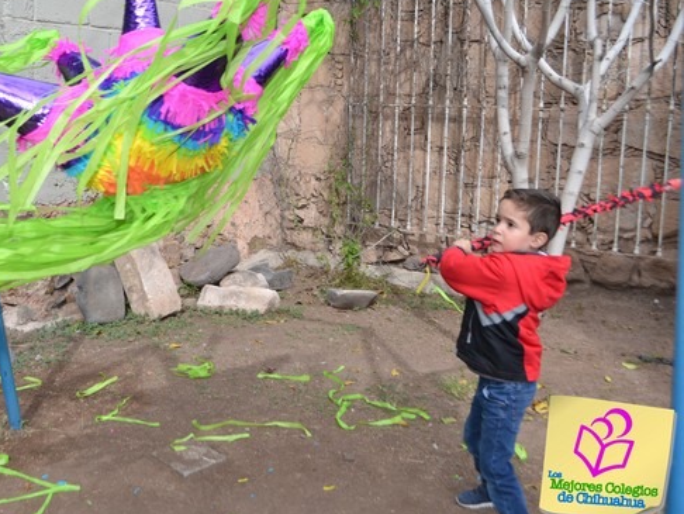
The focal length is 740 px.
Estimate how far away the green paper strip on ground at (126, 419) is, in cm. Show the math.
Opposite edges: (96, 417), (160, 424)
Real size ≈ 25.3 cm
Size in pixels = sqrt((160 - 96)^2 + (424 - 417)^2) = 64 px
Depth = focal length * real size / size in pixels = 740 * 25.3 / 64 = 292.5 cm
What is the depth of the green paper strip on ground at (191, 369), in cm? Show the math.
Opposite edges: (174, 371), (214, 367)
Real size ≈ 18.8 cm
Size in pixels = sqrt((214 - 174)^2 + (371 - 367)^2) = 40 px
Depth = focal length * real size / size in pixels = 740 * 18.8 / 40 = 347.8 cm
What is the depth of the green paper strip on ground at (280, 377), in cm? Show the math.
Opposite edges: (256, 376), (310, 378)
Real size ≈ 25.1 cm
Size in pixels = sqrt((310 - 256)^2 + (378 - 376)^2) = 54 px
Depth = focal length * real size / size in pixels = 740 * 25.1 / 54 = 344.0 cm
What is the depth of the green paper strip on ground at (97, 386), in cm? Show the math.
Opposite edges: (77, 397), (118, 378)
Real size ≈ 19.8 cm
Size in pixels = sqrt((118 - 77)^2 + (397 - 378)^2) = 45 px
Depth = focal length * real size / size in pixels = 740 * 19.8 / 45 = 325.6 cm
